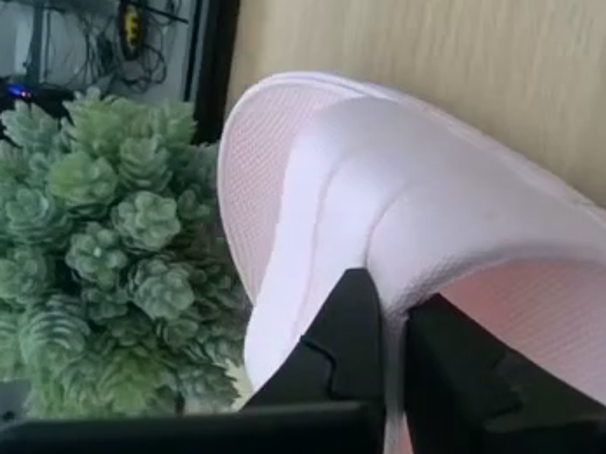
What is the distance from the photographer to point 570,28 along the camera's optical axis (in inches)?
5.21

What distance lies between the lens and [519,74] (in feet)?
0.47

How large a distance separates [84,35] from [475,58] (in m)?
2.51

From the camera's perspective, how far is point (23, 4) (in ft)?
7.46

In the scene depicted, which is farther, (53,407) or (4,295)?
(53,407)

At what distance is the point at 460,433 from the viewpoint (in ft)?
0.21

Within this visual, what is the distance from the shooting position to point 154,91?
210.4 centimetres

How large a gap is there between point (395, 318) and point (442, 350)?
15mm

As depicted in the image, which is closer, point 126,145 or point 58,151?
point 126,145

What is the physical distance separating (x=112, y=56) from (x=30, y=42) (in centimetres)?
33.7

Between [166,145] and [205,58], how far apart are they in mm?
119

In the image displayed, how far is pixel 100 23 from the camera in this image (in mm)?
2357

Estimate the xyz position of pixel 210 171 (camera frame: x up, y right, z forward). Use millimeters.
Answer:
(21, -35, 218)

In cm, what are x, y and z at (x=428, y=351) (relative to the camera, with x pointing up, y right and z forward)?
(-1.7, 1.7, 7.7)

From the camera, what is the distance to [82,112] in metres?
0.22

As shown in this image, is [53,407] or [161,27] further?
[161,27]

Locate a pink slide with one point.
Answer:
(517, 262)

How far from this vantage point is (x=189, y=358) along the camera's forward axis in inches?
8.82
